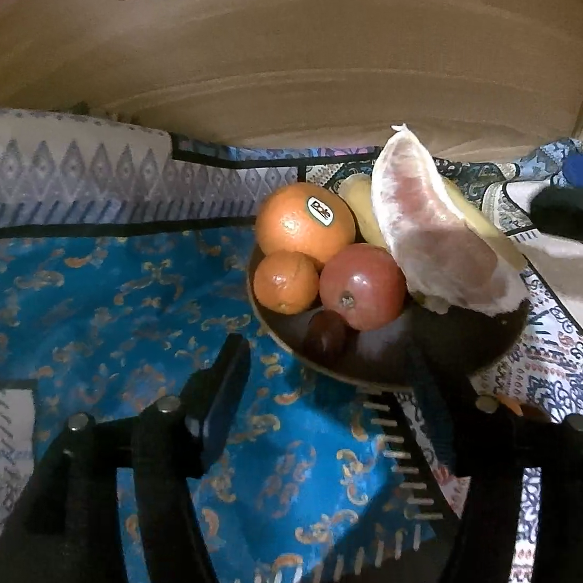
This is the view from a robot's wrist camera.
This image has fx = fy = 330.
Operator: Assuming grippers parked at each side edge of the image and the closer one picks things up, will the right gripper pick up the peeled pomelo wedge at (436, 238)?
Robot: Yes.
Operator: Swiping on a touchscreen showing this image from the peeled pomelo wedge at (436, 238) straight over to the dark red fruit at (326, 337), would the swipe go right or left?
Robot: Left.
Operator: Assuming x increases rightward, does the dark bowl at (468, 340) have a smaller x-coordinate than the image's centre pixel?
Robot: No.
